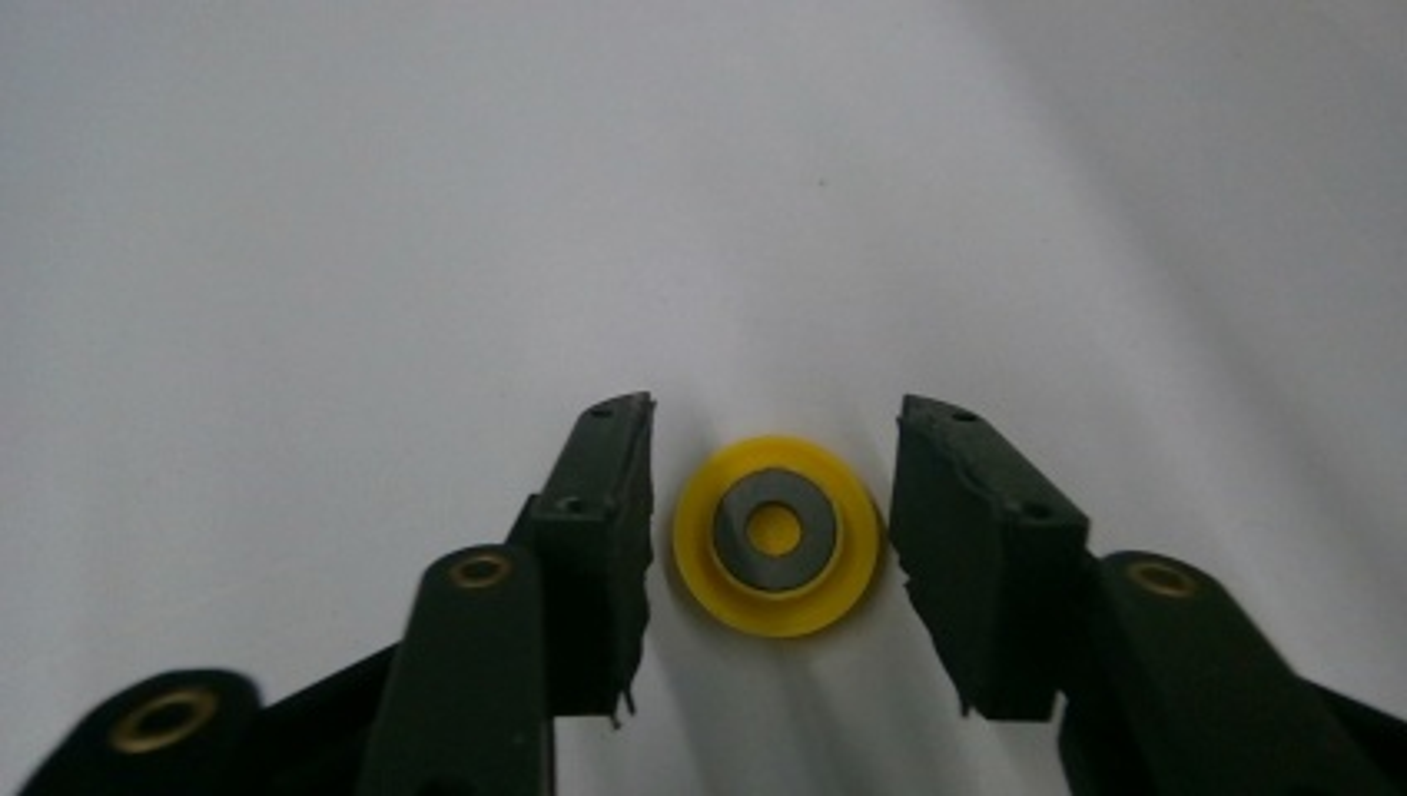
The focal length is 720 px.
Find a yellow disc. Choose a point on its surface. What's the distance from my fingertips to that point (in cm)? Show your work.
Where the fingertips would meet: at (759, 439), depth ≈ 11.2 cm
Yellow disc: at (778, 615), depth ≈ 10.3 cm
Forward = object depth - fingertip depth = 10.3 - 11.2 = -0.9 cm
Right of the fingertips ≈ 0.2 cm
Down from the fingertips ≈ 2.5 cm
Distance = sqrt(forward^2 + right^2 + down^2) = sqrt((-0.9)^2 + 0.2^2 + 2.5^2) = 2.7 cm
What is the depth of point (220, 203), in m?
0.14
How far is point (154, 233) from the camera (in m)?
0.14
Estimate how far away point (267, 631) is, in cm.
11.0
